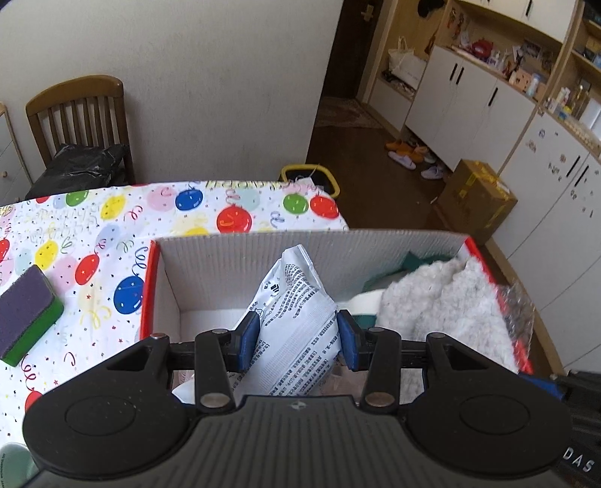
Query: From the camera, how far is the spot at pixel column 106, row 276 (cm)? Round it. Digits only.
Result: 26
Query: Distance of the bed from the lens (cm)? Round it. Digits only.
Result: No bed in this image
Query: In terms of depth, which comes first from the camera: the balloon-print tablecloth at column 113, row 218 or the spot at pixel column 197, row 83?
Result: balloon-print tablecloth at column 113, row 218
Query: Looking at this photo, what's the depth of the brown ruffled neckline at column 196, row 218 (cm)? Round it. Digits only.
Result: Brown ruffled neckline not visible
Query: Does this frame include the open cardboard box?
Result: Yes
Query: From where the camera is, is the spot at pixel column 396, row 377 the more distant one compared to the spot at pixel column 479, row 437?
Result: Yes
